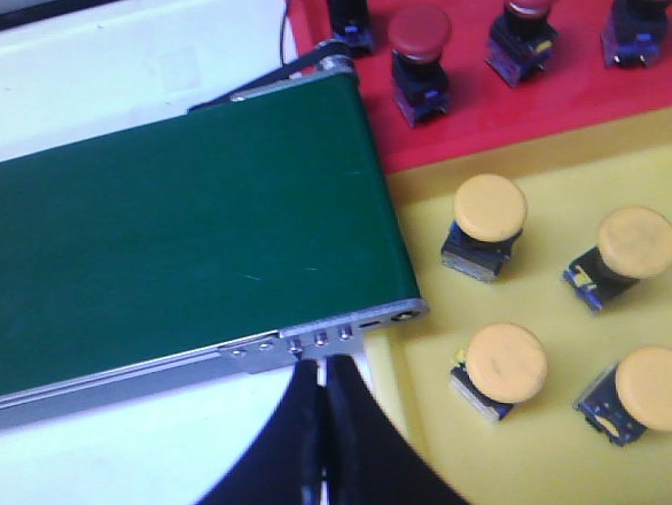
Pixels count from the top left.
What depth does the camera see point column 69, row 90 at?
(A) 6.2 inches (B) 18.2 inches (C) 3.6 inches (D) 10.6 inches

(B)

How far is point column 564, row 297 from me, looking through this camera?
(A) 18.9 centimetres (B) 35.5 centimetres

(B)

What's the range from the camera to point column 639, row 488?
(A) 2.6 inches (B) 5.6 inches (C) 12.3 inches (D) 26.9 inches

(C)

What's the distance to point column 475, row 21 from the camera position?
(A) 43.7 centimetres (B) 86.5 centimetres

(A)

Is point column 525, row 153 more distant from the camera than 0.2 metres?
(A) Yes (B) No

(A)

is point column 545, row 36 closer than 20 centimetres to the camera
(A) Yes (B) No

(B)

